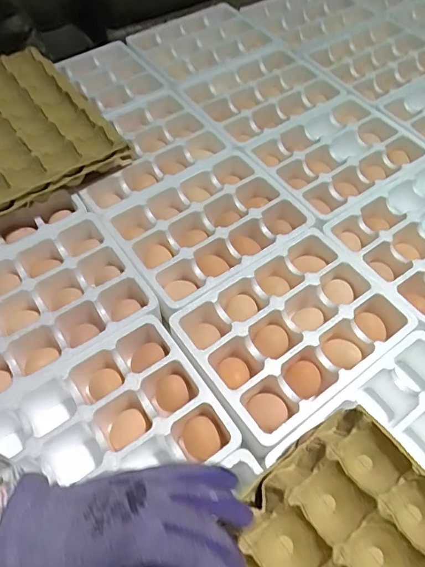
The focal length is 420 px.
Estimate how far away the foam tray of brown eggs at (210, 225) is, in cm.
60.4
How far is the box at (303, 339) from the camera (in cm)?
52.3
